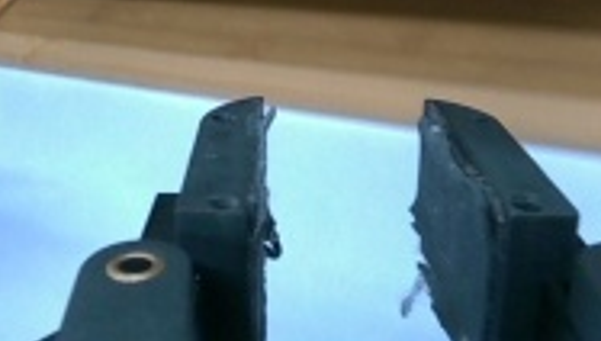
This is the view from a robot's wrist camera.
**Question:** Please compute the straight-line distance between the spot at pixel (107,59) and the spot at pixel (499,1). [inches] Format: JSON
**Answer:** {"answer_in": 8.0}

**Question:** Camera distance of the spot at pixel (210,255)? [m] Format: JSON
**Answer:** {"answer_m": 0.076}

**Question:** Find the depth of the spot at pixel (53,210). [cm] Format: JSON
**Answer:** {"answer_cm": 31.8}

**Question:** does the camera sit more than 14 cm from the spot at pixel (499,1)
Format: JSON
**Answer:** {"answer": true}

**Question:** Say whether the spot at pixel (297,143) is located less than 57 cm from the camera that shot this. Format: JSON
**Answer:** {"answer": true}

